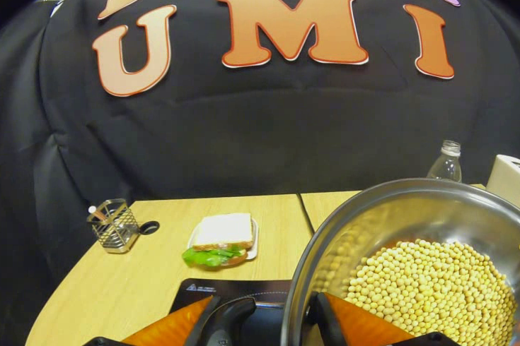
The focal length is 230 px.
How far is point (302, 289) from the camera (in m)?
0.116
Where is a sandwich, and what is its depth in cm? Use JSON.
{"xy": [222, 241], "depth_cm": 37.9}
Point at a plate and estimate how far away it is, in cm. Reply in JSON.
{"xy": [253, 248], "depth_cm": 40.2}
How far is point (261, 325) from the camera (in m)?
0.217
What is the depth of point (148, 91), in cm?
49.4
